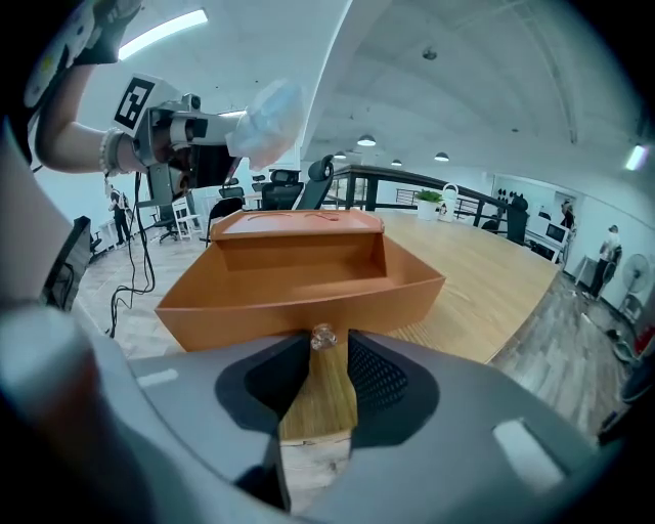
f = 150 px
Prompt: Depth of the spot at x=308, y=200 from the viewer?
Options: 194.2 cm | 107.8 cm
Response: 107.8 cm

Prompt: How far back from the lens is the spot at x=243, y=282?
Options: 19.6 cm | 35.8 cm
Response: 19.6 cm

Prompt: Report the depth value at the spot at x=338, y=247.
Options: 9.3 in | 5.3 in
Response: 9.3 in

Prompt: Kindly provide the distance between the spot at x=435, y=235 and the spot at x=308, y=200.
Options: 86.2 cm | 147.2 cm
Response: 86.2 cm

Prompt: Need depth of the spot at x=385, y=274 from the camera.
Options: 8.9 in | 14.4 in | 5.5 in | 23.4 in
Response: 8.9 in

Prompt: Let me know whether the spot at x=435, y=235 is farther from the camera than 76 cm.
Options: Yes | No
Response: No

